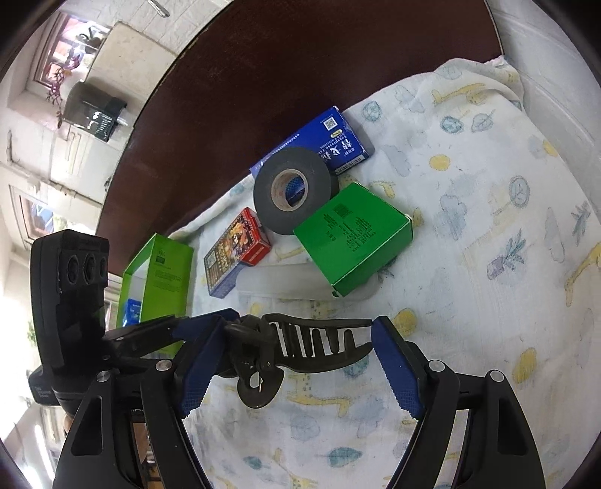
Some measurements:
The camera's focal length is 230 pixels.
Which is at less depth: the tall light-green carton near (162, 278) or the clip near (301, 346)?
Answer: The clip.
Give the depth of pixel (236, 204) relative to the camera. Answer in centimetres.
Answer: About 27.4 centimetres.
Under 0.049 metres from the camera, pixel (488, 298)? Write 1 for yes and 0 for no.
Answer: 0
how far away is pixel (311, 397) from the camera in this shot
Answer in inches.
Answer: About 5.6 inches.
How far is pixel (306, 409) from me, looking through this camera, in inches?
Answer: About 5.5 inches.
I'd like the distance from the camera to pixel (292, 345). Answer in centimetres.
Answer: About 11.8 centimetres.
